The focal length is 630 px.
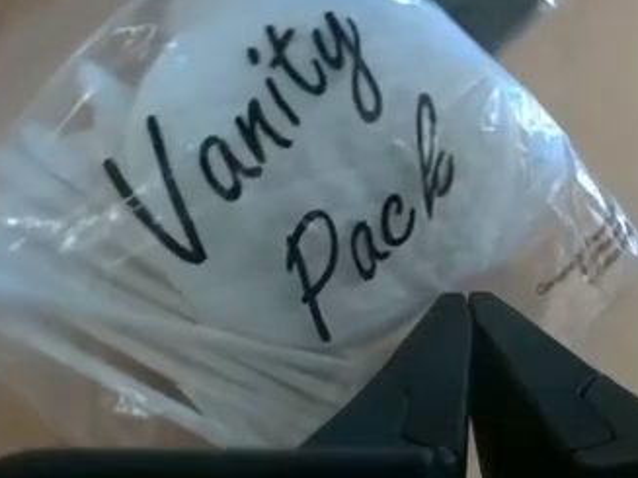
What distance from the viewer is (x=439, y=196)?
0.11m

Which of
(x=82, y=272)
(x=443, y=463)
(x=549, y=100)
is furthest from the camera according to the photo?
(x=549, y=100)

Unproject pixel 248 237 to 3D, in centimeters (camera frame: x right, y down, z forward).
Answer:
(-1.1, 0.0, 10.5)

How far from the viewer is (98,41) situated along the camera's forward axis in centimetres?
10.8

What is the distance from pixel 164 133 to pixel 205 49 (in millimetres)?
15

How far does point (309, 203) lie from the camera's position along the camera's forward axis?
0.349 feet

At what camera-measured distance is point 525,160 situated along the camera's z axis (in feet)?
0.38

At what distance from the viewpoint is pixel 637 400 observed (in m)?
0.06

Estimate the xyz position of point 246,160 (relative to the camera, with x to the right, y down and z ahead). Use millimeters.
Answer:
(-11, -13, 105)

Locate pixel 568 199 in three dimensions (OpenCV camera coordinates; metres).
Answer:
(0.049, -0.008, 0.119)

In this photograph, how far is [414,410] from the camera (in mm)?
64

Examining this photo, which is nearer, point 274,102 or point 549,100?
point 274,102

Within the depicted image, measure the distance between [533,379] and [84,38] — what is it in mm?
89

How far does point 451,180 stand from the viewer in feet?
0.36

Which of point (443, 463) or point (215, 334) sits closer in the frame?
point (443, 463)

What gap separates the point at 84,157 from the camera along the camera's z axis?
0.10m

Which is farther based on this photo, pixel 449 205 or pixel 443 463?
pixel 449 205

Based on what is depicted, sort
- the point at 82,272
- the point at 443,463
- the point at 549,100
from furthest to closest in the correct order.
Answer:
the point at 549,100 → the point at 82,272 → the point at 443,463

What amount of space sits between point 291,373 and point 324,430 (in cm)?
4.6

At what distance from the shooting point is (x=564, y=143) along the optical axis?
120 millimetres

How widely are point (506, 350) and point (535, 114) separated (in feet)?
0.19

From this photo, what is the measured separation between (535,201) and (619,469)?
0.251ft

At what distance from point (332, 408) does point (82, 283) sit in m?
0.04
